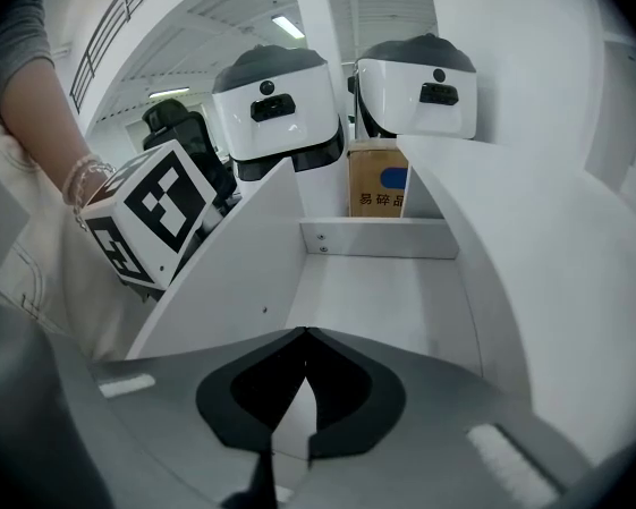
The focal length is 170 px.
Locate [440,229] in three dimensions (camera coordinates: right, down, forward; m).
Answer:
(0.198, -0.038, 0.244)

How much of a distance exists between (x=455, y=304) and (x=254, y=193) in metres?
0.32

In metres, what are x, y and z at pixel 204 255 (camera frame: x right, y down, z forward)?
(-0.081, 0.001, 0.109)

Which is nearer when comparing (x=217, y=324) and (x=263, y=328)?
(x=217, y=324)

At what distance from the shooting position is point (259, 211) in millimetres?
172

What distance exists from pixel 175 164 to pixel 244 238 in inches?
3.34

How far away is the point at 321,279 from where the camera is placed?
305mm

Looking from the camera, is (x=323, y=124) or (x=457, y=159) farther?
(x=323, y=124)

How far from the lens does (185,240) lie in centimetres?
10.4

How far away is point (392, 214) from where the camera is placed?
0.56 metres

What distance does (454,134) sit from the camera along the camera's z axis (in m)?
0.51

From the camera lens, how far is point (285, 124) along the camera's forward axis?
0.55m

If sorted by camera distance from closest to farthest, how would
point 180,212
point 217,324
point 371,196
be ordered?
point 180,212 < point 217,324 < point 371,196

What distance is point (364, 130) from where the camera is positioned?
692 millimetres

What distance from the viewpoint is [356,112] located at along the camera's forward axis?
736 millimetres

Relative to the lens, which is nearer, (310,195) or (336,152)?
(336,152)

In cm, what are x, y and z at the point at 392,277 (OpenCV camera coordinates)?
(12.9, 4.0, 28.2)

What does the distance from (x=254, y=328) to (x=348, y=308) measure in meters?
0.15

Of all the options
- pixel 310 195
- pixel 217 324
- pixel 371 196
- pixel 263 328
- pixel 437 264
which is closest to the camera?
pixel 217 324

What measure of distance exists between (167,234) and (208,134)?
1196mm

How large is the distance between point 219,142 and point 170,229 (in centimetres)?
598.6

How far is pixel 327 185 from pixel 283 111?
1.165 feet

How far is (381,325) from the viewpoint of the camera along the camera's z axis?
233mm
